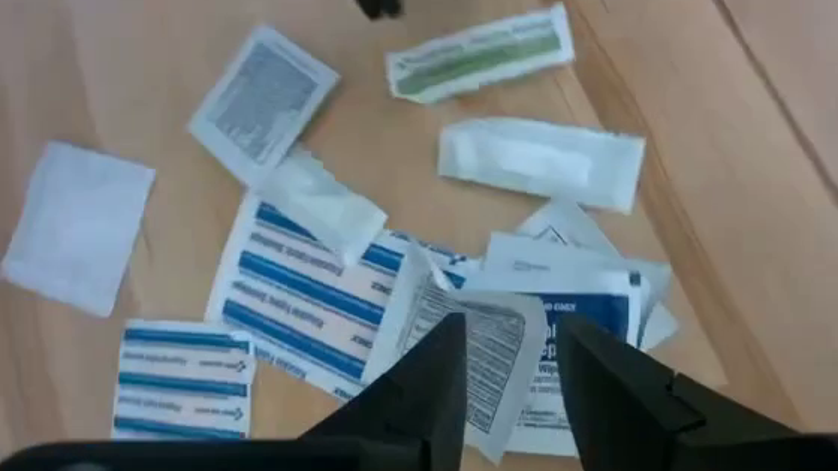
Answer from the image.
Prompt: When the printed white packet at (x=274, y=85) is moved to the small white packet at (x=530, y=156), does it go right or left in the photo?
Response: Right

Prompt: Against the small white packet at (x=530, y=156), is the printed white packet at (x=274, y=85) down or up in the picture?
Response: Up

